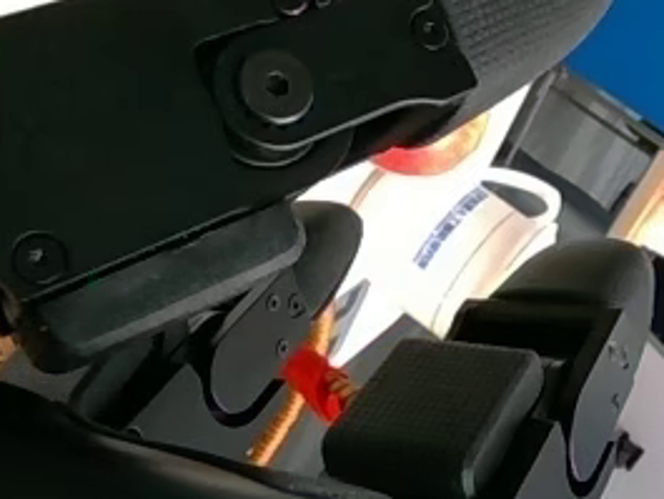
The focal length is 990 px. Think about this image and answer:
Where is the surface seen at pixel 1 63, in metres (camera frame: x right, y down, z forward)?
(-0.024, -0.014, 0.076)

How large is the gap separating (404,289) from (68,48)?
1.564 ft

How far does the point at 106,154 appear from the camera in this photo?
0.079 meters

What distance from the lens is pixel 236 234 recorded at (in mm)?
85

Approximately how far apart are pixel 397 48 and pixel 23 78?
0.031 m

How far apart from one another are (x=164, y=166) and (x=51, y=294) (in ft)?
0.043

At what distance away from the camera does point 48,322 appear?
0.077 metres

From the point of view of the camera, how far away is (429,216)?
0.534 m

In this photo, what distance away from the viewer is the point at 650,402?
1723 millimetres

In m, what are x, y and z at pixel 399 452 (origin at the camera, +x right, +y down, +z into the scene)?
(0.008, 0.023, 0.110)

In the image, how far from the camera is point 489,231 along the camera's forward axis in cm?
52.4

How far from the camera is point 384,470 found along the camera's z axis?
0.110 meters

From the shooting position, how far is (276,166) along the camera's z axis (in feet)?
0.277

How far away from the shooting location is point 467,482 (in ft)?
0.344

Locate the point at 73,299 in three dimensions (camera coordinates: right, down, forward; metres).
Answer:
(-0.019, 0.004, 0.078)
